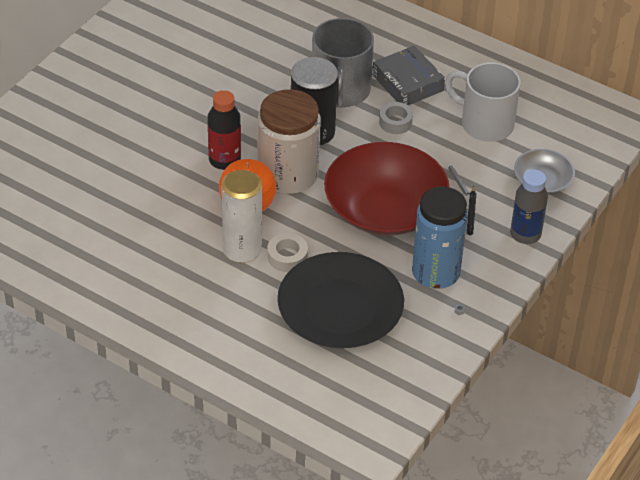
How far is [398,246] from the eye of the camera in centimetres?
248.4

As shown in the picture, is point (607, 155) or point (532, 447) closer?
point (607, 155)

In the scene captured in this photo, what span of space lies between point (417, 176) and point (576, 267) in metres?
0.75

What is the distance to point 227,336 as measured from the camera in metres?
2.37

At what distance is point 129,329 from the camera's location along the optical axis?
2.37 meters

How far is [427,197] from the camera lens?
2.35m

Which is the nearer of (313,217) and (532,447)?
(313,217)

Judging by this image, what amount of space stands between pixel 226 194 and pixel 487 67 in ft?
1.59

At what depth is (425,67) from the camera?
2.69m

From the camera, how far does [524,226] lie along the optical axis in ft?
8.10

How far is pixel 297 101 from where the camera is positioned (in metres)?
2.49

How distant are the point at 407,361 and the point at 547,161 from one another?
424 mm

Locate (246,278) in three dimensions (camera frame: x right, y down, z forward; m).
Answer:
(-0.099, 0.052, 2.438)

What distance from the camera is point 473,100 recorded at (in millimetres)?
2586

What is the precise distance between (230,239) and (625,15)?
77.5cm

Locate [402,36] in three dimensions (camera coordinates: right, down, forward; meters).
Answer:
(0.127, -0.314, 2.781)

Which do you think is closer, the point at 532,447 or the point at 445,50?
the point at 445,50

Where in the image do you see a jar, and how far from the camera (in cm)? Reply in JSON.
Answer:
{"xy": [439, 237], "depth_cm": 235.1}
